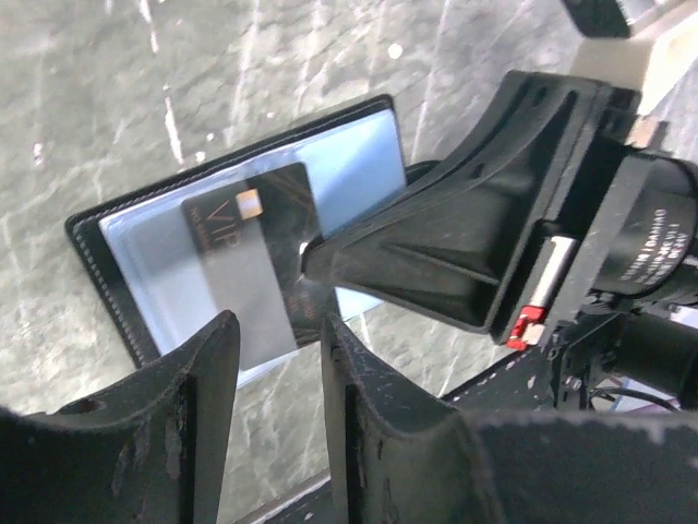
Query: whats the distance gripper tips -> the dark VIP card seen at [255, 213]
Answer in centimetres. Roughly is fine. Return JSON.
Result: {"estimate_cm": 7}
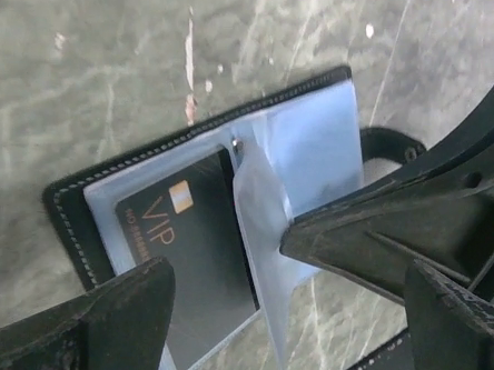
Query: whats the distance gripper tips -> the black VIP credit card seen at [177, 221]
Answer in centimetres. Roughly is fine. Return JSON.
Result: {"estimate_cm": 6}
